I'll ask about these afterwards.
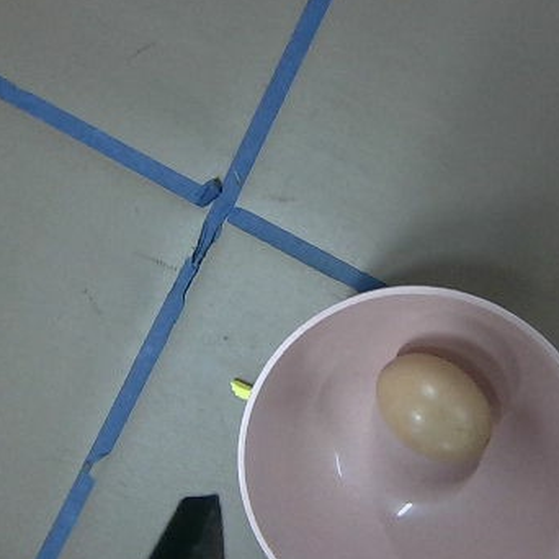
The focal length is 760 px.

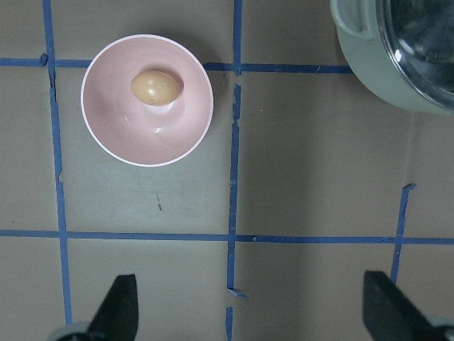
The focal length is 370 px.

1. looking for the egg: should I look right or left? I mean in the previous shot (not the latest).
Right.
